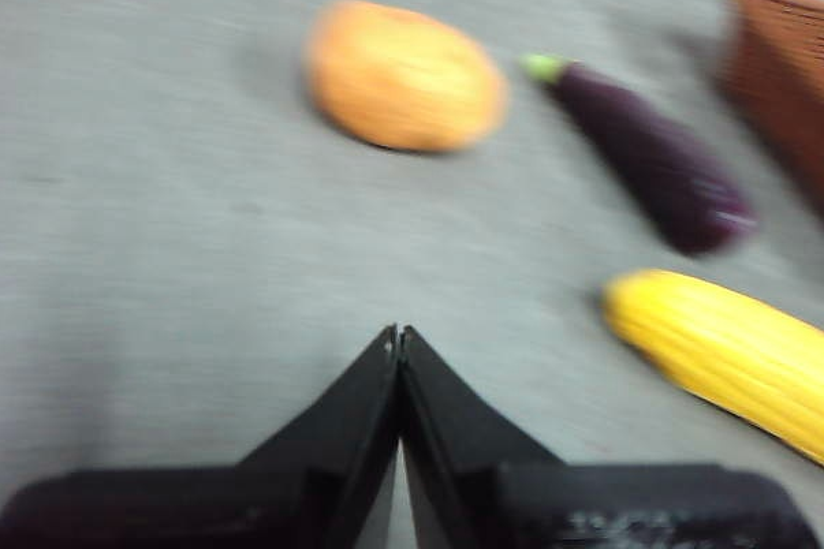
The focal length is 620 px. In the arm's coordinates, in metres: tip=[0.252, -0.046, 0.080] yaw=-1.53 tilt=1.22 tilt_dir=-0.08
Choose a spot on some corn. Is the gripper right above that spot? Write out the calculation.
Corn: pixel (745, 357)
Going straight down, the gripper lands at: (323, 496)
Offset right in the image ~ 0.145 m
Offset up in the image ~ 0.056 m
Image right, in the arm's axes = (cos(yaw), sin(yaw)) = (cos(-1.53), sin(-1.53)) = (0.041, -0.999)
Image up, in the arm's axes = (-sin(yaw), cos(yaw)) = (0.999, 0.041)
Move = offset right * image right + offset up * image up = 0.145 * (0.041, -0.999) + 0.056 * (0.999, 0.041) = (0.062, -0.143) m
Goal = tip + move = (0.252, -0.046) + (0.062, -0.143) = (0.314, -0.189) m
Length of the move = sqrt(0.062**2 + (-0.143)**2) = 0.156 m
Lined up (within 0.02 m)? 0.156 >= 0.02, so no
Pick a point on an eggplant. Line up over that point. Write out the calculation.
Eggplant: pixel (675, 176)
Going straight down, the gripper lands at: (323, 496)
Offset right in the image ~ 0.155 m
Offset up in the image ~ 0.163 m
Image right, in the arm's axes = (cos(yaw), sin(yaw)) = (cos(-1.53), sin(-1.53)) = (0.041, -0.999)
Image up, in the arm's axes = (-sin(yaw), cos(yaw)) = (0.999, 0.041)
Move = offset right * image right + offset up * image up = 0.155 * (0.041, -0.999) + 0.163 * (0.999, 0.041) = (0.169, -0.148) m
Goal = tip + move = (0.252, -0.046) + (0.169, -0.148) = (0.421, -0.194) m
Length of the move = sqrt(0.169**2 + (-0.148)**2) = 0.225 m
Lined up to begin with (within 0.02 m)? 0.225 >= 0.02, so no
